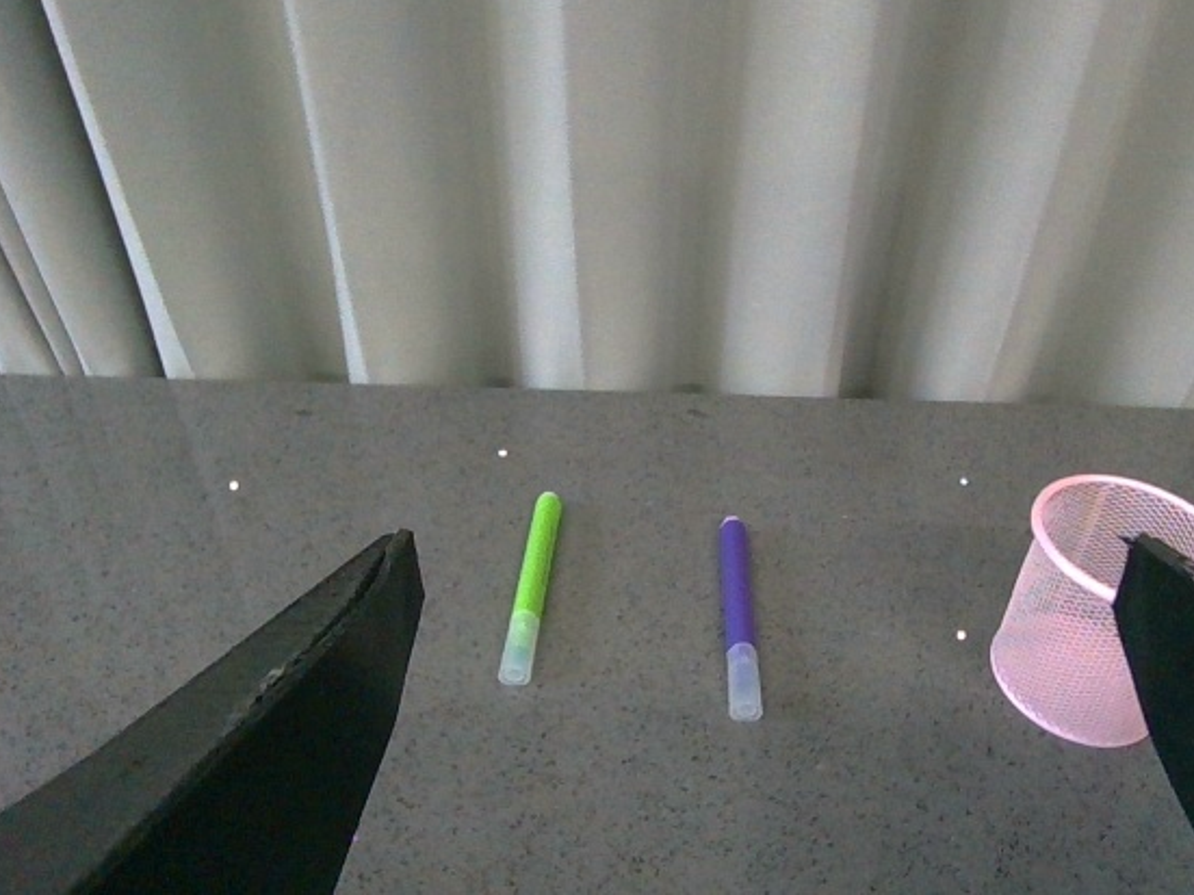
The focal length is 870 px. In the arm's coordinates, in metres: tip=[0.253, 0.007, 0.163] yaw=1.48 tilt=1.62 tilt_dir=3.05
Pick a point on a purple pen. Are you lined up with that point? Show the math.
Purple pen: at (737, 614)
Where the gripper would land if lowered straight down: below the picture
Offset right in the picture ≈ 0.028 m
Offset up in the picture ≈ 0.270 m
Picture right, in the arm's axes = (cos(yaw), sin(yaw)) = (cos(1.48), sin(1.48)) = (0.091, 0.996)
Picture up, in the arm's axes = (-sin(yaw), cos(yaw)) = (-0.996, 0.091)
Move = offset right × picture right + offset up × picture up = 0.028 × (0.091, 0.996) + 0.270 × (-0.996, 0.091) = (-0.266, 0.052) m
New position = tip + move = (0.253, 0.007) + (-0.266, 0.052) = (-0.013, 0.059) m
Length of the move = √((-0.266)² + 0.052²) = 0.271 m
Lined up (within 0.02 m)? 0.271 ≥ 0.02, so no
